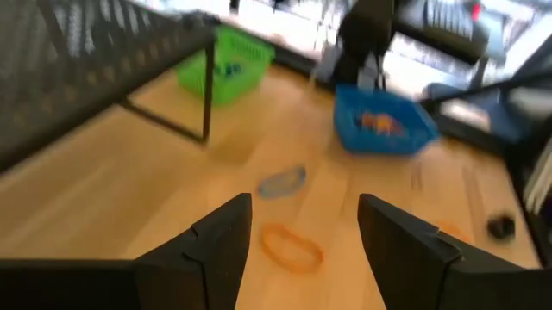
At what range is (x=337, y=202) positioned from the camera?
0.37 meters

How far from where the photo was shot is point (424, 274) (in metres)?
0.07

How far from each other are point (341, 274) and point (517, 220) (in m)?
0.33

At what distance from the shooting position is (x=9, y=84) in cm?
16.9

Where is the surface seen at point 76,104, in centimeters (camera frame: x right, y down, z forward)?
(-12.4, -3.3, 17.0)

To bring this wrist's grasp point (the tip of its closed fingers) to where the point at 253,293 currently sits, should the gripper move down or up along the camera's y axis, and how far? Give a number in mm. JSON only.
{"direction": "down", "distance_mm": 111}

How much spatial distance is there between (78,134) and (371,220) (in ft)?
1.25

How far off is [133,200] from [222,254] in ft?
0.91

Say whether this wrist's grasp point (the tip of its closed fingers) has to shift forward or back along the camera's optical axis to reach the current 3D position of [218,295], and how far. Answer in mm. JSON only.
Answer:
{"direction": "back", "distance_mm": 42}

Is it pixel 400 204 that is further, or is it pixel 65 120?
pixel 400 204

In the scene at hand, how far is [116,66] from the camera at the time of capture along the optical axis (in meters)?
0.21

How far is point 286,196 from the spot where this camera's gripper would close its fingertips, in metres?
0.25

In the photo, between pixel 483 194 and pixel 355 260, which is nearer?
pixel 355 260

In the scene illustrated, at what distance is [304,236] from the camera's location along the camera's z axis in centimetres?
32.2

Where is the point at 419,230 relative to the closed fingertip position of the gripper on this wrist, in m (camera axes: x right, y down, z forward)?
(0.028, 0.000, -0.035)

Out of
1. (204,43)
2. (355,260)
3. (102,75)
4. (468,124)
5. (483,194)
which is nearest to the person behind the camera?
(102,75)

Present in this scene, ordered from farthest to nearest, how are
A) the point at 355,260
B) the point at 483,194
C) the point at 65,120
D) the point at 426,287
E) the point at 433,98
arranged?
1. the point at 433,98
2. the point at 483,194
3. the point at 355,260
4. the point at 65,120
5. the point at 426,287

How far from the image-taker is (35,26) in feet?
0.72

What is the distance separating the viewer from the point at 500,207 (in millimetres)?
444

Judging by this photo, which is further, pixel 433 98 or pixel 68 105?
pixel 433 98

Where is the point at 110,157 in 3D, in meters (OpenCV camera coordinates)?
(-0.202, -0.001, 0.334)

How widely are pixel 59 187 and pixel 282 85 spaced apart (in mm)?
385

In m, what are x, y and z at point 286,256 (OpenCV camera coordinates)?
(0.009, 0.106, 0.300)

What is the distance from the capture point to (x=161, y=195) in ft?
1.03

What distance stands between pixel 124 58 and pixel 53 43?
0.168ft

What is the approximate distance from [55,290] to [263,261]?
0.27m

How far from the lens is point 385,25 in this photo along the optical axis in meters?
0.46
